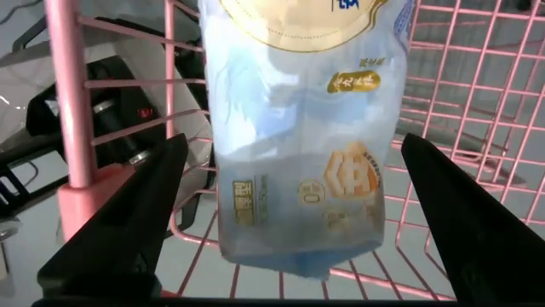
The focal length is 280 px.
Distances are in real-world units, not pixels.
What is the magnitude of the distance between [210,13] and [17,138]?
0.91m

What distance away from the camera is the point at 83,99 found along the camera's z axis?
0.10 meters

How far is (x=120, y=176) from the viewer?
126mm

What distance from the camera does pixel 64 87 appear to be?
95 mm

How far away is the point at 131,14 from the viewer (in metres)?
0.67

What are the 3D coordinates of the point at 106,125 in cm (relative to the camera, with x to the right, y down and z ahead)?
(-40.2, -6.9, 67.6)

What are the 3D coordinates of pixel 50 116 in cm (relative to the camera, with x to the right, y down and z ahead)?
(-58.8, -10.1, 73.8)

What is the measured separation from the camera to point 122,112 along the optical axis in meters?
0.67

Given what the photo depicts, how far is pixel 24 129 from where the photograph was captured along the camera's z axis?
742mm

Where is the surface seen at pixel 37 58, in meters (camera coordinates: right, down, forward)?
(-0.587, -0.239, 0.694)

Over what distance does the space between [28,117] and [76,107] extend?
2.763 feet

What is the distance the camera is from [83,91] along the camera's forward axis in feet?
0.32

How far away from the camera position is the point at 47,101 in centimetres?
73.6

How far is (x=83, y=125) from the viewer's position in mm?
100
